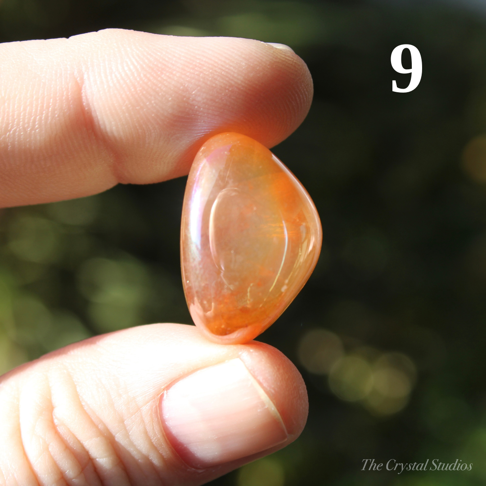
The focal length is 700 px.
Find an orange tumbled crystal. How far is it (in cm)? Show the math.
Pixel: (243, 238)
Endpoints: (240, 343), (245, 136)
Apparent size = sqrt((245 - 240)**2 + (343 - 136)**2) = 207 px
Actual size ~ 2.5 cm
Depth = focal length * actual size / apparent size = 700 * 2.5 / 207 = 8.5 cm
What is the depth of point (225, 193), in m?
0.085
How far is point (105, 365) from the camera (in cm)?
8.7
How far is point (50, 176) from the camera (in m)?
0.097
